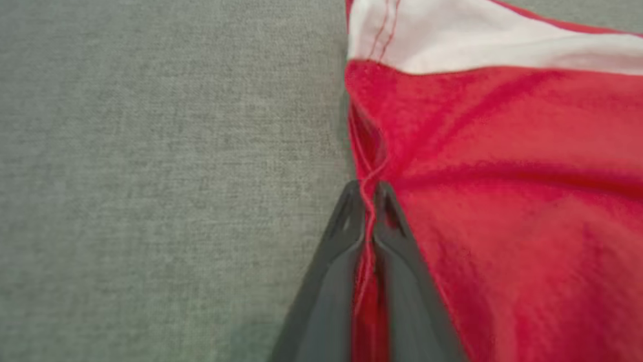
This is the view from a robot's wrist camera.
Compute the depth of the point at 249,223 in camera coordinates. ~93mm.
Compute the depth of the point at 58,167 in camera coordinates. ~102mm.
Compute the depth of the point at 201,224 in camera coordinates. ~93mm.
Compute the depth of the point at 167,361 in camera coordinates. ~78mm.
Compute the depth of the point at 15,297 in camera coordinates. ~86mm.
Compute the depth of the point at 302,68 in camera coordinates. ~121mm.
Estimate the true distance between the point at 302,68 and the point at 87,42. ~86mm.
